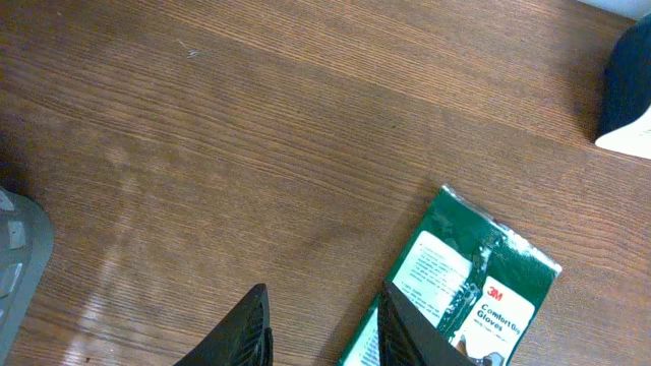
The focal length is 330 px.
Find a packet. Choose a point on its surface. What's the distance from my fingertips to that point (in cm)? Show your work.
Where the fingertips would meet: pixel (323, 300), depth ≈ 9.5 cm
Packet: pixel (471, 272), depth ≈ 28.4 cm
Ahead = object depth − fingertip depth = 28.4 − 9.5 = 18.9 cm
Right of the fingertips ≈ 12.6 cm
Down from the fingertips ≈ 4.4 cm
Straight-line distance = √(ahead² + right² + down²) = √(18.9² + 12.6² + 4.4²) = 23.1 cm
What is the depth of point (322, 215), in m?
0.287
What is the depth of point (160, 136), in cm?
27.9
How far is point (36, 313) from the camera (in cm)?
25.7
